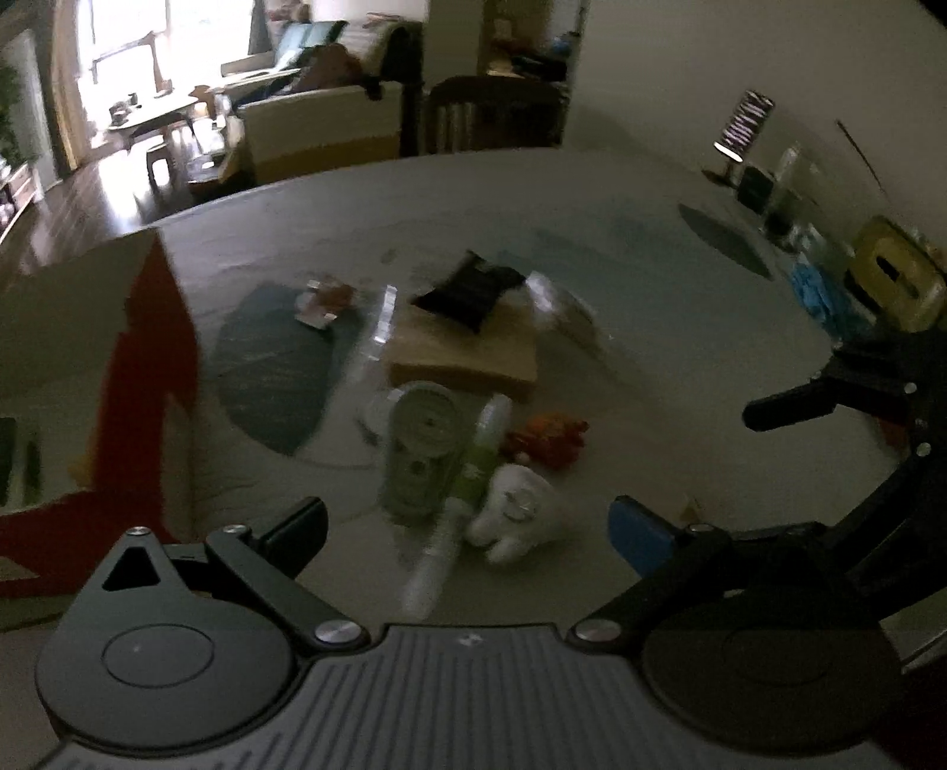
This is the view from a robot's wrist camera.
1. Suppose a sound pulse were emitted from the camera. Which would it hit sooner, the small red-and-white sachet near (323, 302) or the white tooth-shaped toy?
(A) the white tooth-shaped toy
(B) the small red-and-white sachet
A
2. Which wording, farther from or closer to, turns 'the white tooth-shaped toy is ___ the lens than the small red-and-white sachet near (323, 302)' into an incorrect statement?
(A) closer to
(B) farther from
B
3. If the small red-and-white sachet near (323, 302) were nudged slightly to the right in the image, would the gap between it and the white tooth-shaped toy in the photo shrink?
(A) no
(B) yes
B
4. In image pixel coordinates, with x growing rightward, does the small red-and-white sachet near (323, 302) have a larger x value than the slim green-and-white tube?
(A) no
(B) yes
A
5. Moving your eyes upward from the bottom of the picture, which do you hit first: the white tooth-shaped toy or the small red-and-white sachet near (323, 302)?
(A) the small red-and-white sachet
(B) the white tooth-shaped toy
B
